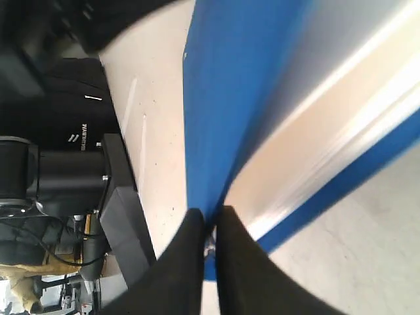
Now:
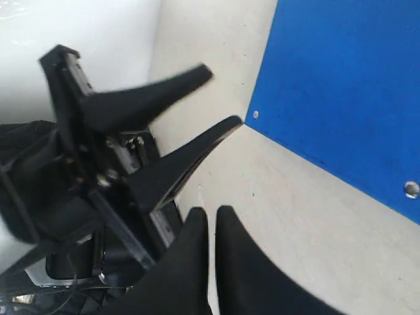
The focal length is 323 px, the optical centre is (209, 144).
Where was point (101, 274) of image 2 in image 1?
[38, 203]
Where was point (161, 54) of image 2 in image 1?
out of view
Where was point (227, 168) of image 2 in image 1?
[171, 94]
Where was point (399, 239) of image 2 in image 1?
[327, 161]
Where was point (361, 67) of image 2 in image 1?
out of view
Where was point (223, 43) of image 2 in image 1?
out of view
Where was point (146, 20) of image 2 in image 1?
out of view
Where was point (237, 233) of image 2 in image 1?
on the gripper
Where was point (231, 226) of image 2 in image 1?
on the gripper
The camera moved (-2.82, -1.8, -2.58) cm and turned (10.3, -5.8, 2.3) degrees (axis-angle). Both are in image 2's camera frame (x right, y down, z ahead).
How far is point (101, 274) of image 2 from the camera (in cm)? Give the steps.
Match in image 1: (38, 203)
Lens distortion: small
Without the rotation = (38, 203) rotated by (-10.3, 5.8, -2.3) degrees = (74, 268)
Parallax in x = 74 - 101 = -27 px
Pixels from centre = 74 - 209 = -135 px
Depth = (focal length * move right - pixels from centre * move ahead) / parallax = (323 * (-2.82) - (-135) * (-2.58)) / (-27) = (-910.86 - 348.3) / (-27) = -1259.16 / (-27) = 46.6 cm
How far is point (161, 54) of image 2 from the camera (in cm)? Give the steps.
Match in image 1: out of view, so can't triangulate
Depth by eye ~ 74.6 cm
